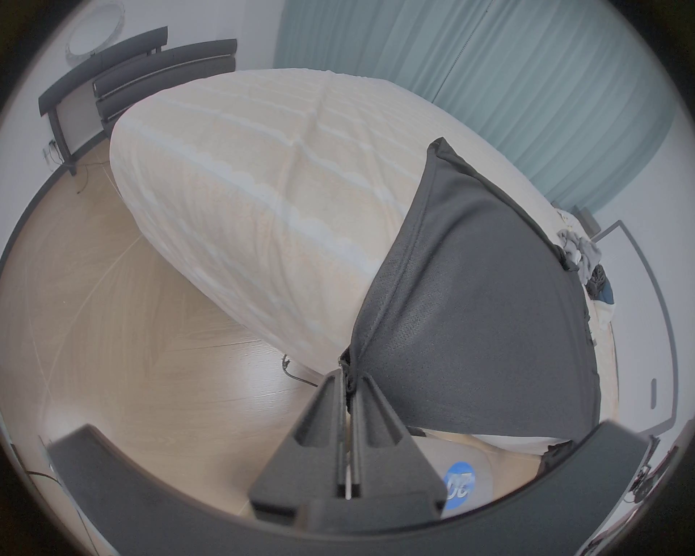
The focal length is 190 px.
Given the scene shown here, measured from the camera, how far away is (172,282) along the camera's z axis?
1.469ft

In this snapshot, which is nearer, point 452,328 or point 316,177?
point 452,328

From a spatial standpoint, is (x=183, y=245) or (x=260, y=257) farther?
(x=183, y=245)

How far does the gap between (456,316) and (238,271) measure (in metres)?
0.19

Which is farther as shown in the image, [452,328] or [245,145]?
[245,145]

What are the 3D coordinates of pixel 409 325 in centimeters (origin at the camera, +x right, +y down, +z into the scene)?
(4.1, 3.0, 11.4)

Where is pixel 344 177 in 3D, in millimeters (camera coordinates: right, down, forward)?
(-2, -94, 162)

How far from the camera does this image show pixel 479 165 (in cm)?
36.8

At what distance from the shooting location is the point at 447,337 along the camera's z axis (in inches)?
4.62

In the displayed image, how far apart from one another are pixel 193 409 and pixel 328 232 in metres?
0.55

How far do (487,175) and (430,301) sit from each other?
459 millimetres

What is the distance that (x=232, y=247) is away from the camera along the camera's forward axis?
0.14 m

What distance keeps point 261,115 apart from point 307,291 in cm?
23.8

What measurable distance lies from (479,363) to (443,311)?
5.3 centimetres

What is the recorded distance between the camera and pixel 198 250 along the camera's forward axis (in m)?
0.17

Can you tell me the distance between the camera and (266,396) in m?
0.41

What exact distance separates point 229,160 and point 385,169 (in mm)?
161

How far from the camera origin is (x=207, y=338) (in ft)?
1.37

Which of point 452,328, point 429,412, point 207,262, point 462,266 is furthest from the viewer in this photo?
point 207,262

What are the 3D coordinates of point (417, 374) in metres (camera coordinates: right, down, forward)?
(0.044, 0.059, 0.104)

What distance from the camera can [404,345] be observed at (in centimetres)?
10.9

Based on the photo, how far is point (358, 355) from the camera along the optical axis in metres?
0.10

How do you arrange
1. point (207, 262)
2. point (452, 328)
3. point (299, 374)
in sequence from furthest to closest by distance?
point (299, 374)
point (207, 262)
point (452, 328)
